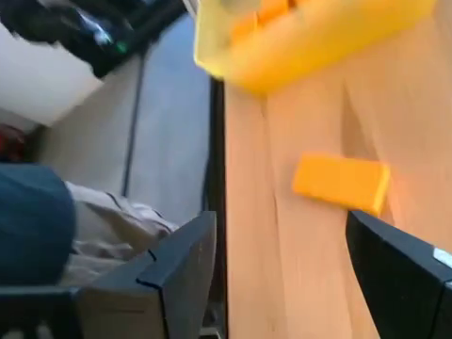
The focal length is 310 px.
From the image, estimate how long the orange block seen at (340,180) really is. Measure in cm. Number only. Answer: 6.3
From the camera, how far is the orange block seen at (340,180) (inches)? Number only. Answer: 8.0
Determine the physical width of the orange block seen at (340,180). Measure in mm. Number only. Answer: 31
